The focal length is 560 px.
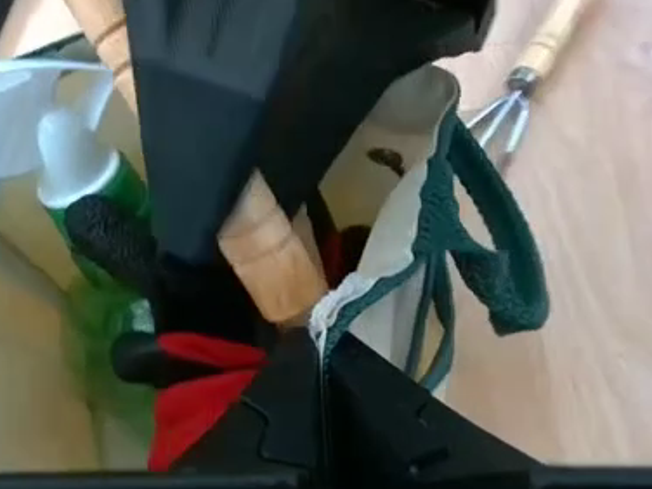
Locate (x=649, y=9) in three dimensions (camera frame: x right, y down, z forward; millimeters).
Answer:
(172, -126, 324)

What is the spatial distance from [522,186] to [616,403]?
0.341 feet

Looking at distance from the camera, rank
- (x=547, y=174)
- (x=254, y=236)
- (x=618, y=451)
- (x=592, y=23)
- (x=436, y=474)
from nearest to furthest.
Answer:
1. (x=436, y=474)
2. (x=254, y=236)
3. (x=618, y=451)
4. (x=547, y=174)
5. (x=592, y=23)

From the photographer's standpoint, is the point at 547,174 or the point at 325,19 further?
the point at 547,174

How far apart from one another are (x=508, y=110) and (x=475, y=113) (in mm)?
16

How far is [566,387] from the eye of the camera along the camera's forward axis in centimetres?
23.1

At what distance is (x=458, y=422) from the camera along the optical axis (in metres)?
0.070

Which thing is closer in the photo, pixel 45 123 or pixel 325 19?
pixel 325 19

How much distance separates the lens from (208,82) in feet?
0.299

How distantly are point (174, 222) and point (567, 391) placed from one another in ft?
0.608

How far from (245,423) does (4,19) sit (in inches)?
18.67

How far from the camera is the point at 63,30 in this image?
40.0 centimetres

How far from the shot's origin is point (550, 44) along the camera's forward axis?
306 millimetres

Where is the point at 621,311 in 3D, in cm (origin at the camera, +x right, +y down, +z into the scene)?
(11.9, 2.7, 24.3)

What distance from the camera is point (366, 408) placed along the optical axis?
2.88 inches

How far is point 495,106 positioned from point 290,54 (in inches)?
9.26

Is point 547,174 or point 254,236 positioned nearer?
point 254,236

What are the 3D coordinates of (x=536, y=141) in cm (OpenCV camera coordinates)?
(10.2, -5.1, 29.1)

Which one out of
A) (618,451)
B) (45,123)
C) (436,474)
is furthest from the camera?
(618,451)

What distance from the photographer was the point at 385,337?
108mm

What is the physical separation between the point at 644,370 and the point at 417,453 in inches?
8.02

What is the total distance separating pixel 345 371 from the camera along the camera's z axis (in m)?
0.085

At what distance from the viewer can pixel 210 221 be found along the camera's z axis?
103 mm
